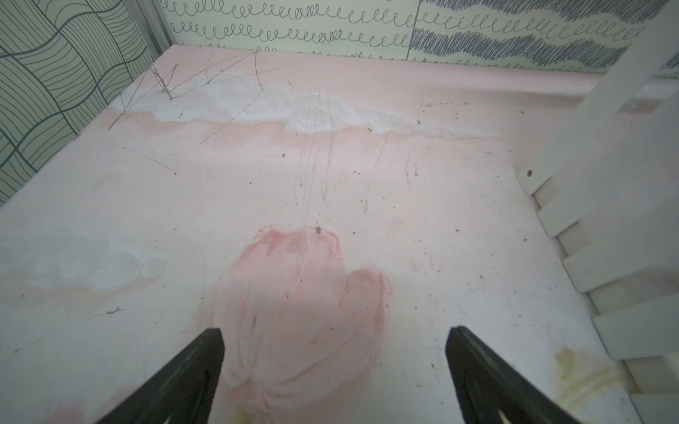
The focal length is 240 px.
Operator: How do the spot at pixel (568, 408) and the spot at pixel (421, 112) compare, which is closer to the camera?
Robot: The spot at pixel (568, 408)
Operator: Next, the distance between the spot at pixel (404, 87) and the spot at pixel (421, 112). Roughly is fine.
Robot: Approx. 0.05 m
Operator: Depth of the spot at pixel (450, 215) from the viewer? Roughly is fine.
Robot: Approx. 0.19 m
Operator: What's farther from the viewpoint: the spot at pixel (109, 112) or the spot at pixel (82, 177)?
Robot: The spot at pixel (109, 112)
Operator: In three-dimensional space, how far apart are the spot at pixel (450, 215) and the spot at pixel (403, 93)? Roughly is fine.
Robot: Approx. 0.17 m
